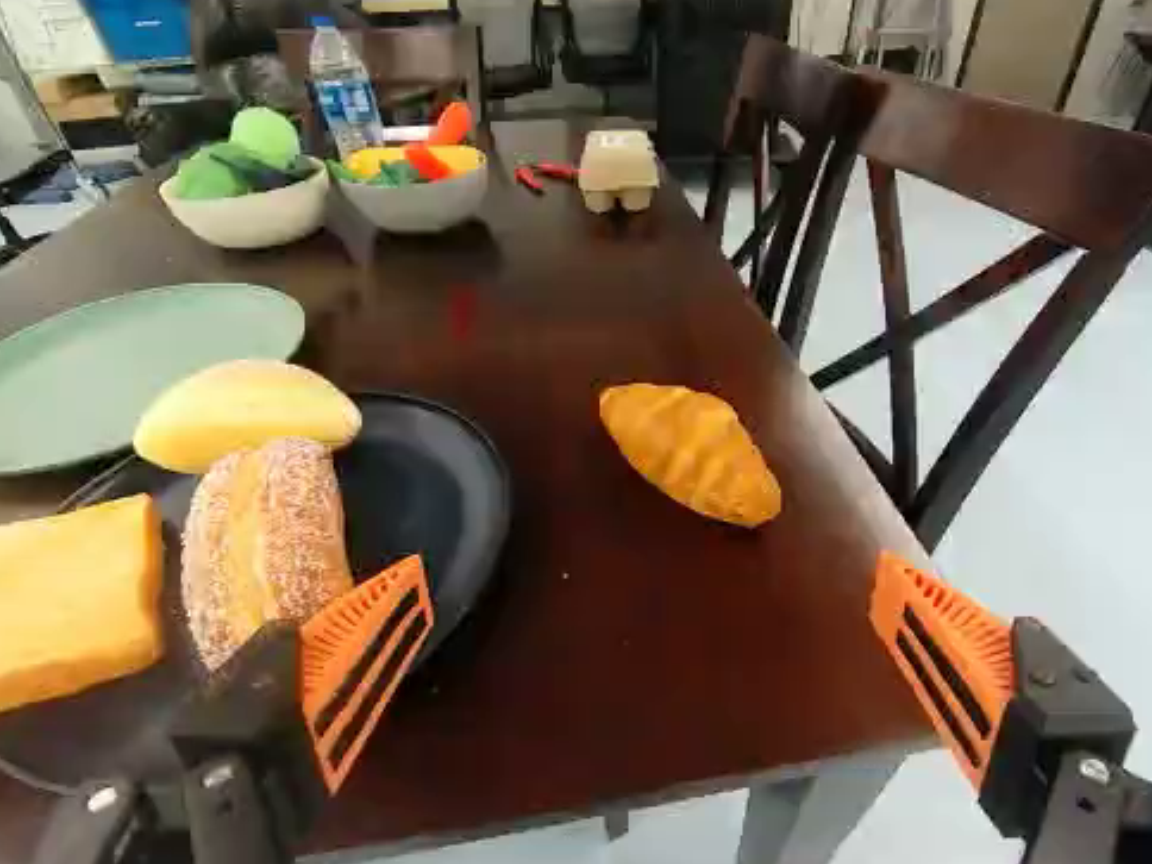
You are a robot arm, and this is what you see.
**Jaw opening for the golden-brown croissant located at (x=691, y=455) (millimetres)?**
~63 mm

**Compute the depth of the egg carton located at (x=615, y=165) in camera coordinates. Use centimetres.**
~68.0 cm

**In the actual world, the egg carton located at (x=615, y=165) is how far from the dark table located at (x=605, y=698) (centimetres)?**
~62.6 cm

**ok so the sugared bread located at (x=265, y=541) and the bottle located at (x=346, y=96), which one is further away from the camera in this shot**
the bottle

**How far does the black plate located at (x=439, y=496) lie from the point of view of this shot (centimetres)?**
~33.6 cm

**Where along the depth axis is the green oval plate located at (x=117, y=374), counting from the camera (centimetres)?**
~45.2 cm

